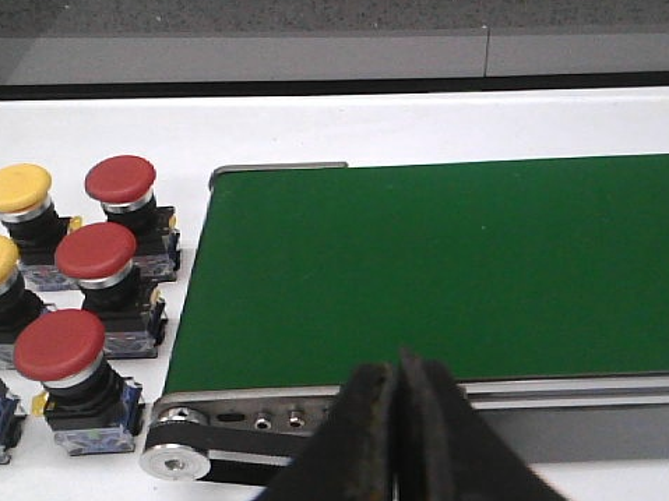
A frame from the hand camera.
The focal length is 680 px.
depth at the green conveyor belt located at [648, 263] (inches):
13.3
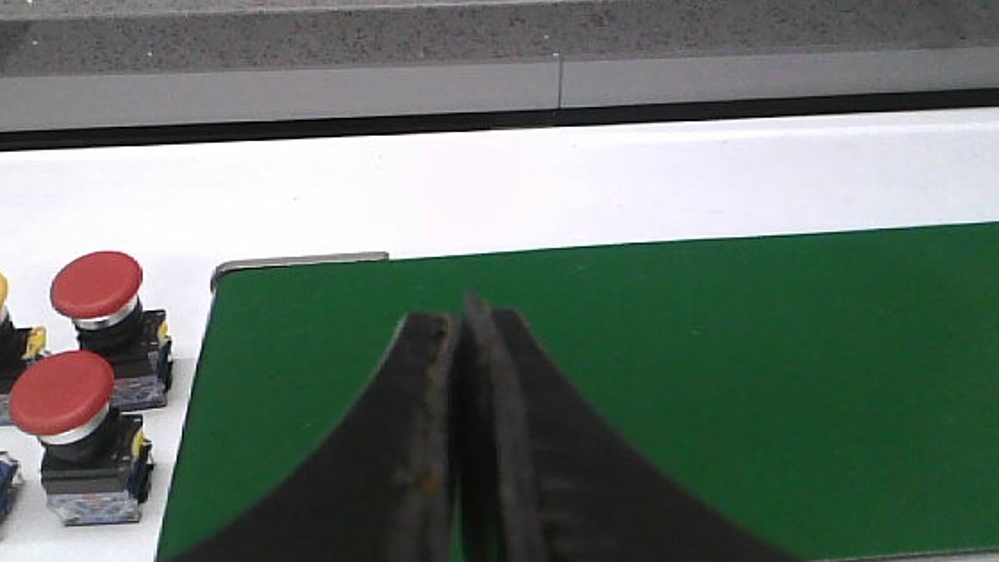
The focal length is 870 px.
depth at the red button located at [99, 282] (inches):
15.0
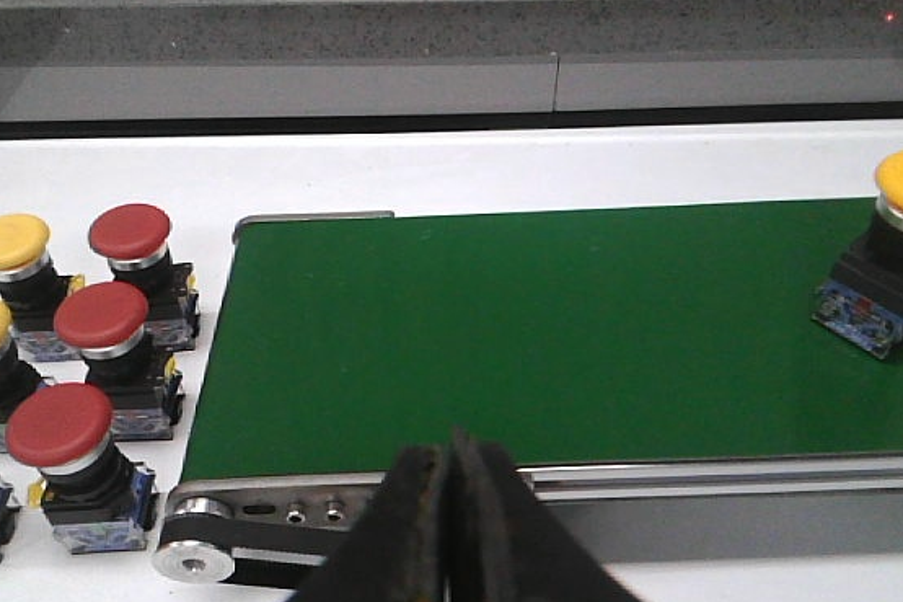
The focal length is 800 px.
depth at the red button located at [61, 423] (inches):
11.9
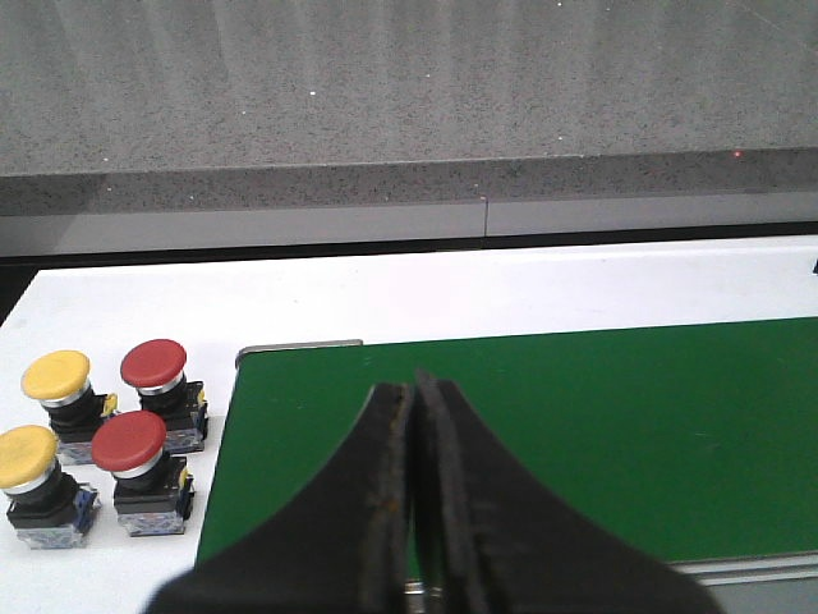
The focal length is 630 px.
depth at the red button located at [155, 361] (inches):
15.0
